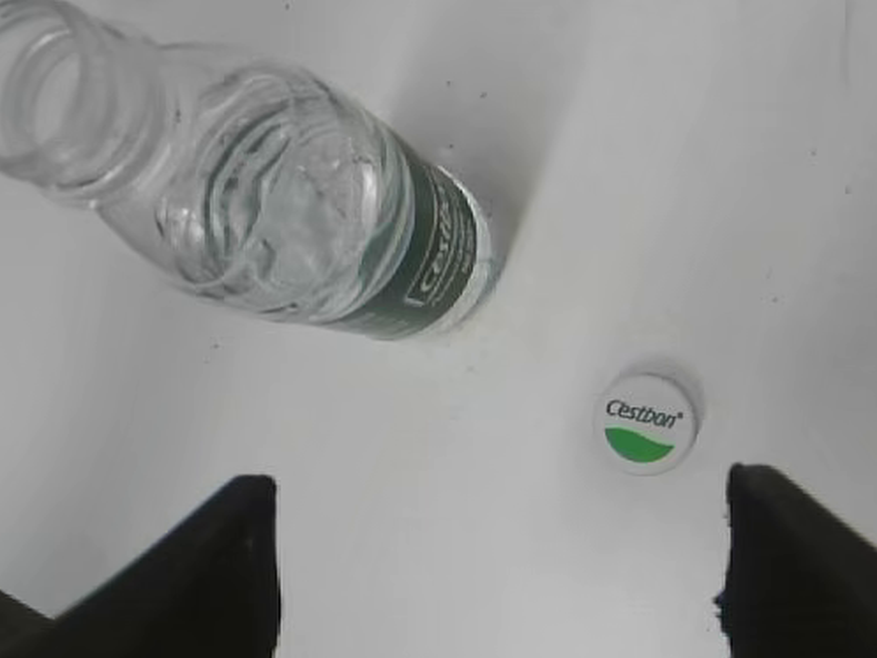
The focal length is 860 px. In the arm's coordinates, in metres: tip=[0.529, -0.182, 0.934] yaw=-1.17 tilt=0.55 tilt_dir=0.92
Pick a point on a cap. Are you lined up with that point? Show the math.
Cap: at (648, 426)
Where the gripper would land: (636, 460)
Gap right in the image ≈ 0.003 m
Gap up in the image ≈ 0.011 m
Image right, in the arm's axes = (cos(yaw), sin(yaw)) = (cos(-1.17), sin(-1.17)) = (0.390, -0.921)
Image up, in the arm's axes = (-sin(yaw), cos(yaw)) = (0.921, 0.390)
Move = gap right · image right + gap up · image up = 0.003 · (0.390, -0.921) + 0.011 · (0.921, 0.390) = (0.011, 0.002) m
Target = tip + move = (0.529, -0.182) + (0.011, 0.002) = (0.540, -0.180) m
Distance to move = √(0.011² + 0.002²) = 0.011 m
Lined up (within 0.02 m)? 0.011 < 0.02, so yes
